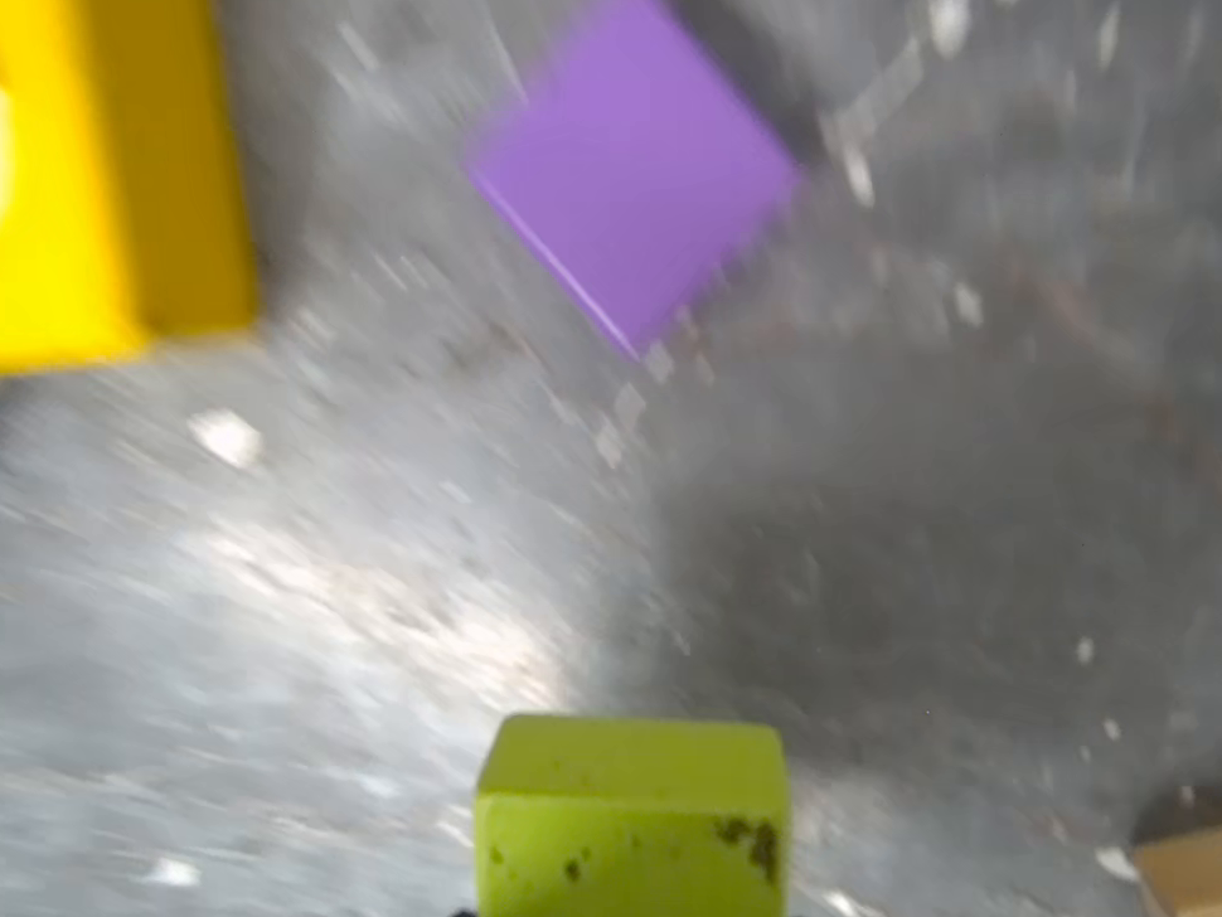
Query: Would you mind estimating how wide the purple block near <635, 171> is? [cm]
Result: Approx. 2.8 cm
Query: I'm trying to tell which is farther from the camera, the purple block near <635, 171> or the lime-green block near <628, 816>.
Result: The purple block
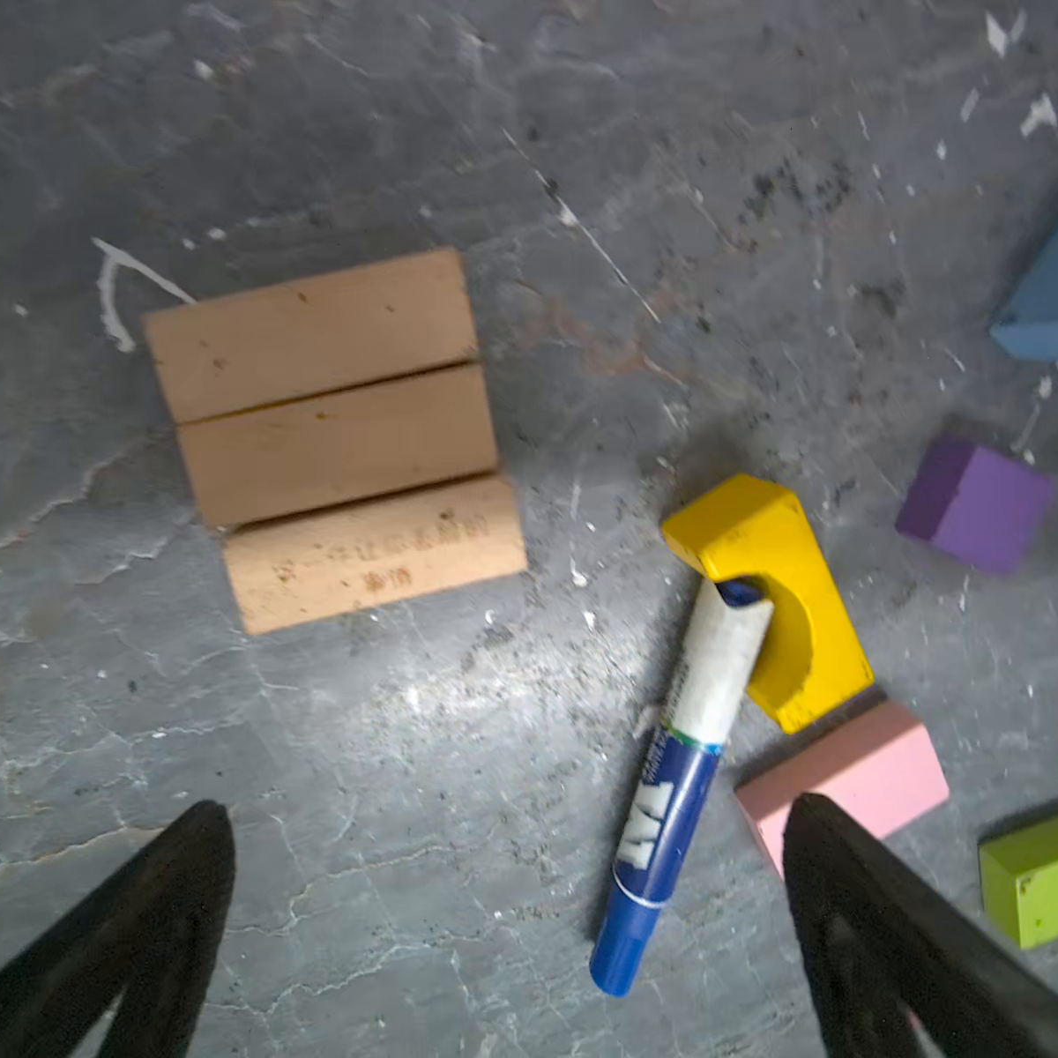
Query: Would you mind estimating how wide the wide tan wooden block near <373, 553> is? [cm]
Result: Approx. 2.6 cm
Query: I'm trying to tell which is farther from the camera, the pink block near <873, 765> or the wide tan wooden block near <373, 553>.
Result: The pink block
